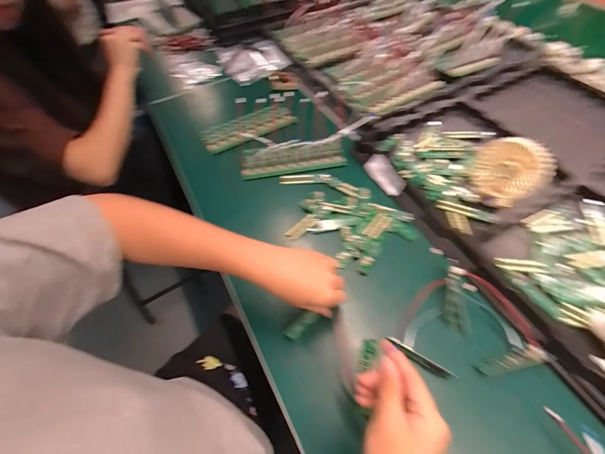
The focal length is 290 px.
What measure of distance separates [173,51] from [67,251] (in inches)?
32.14

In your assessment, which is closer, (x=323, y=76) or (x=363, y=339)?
(x=363, y=339)

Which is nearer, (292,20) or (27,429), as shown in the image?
(27,429)

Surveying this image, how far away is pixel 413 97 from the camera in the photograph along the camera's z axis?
0.60 m

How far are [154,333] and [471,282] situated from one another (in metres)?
1.09

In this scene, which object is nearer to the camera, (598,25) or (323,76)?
(323,76)

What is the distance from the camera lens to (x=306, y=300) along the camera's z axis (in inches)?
12.60

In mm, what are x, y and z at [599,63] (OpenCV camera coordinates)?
(704, -388, 676)

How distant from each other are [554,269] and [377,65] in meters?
0.54

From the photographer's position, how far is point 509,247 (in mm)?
450

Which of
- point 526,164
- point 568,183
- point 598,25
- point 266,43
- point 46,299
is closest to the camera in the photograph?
point 46,299

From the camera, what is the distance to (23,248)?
0.24m

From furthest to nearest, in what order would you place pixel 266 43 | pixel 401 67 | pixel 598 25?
pixel 598 25, pixel 266 43, pixel 401 67

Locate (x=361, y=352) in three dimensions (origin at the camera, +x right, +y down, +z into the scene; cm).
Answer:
(7.8, 16.3, 37.3)

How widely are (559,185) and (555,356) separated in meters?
0.30

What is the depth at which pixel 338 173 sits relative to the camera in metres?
0.56

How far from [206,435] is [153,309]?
2.917ft

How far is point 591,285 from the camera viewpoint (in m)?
0.39

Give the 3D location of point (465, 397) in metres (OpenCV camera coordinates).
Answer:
(0.196, 0.204, 0.341)

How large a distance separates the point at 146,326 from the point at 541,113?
4.386 feet

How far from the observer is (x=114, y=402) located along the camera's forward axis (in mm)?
242

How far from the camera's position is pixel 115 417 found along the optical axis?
238 mm

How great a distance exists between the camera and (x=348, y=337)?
0.39m
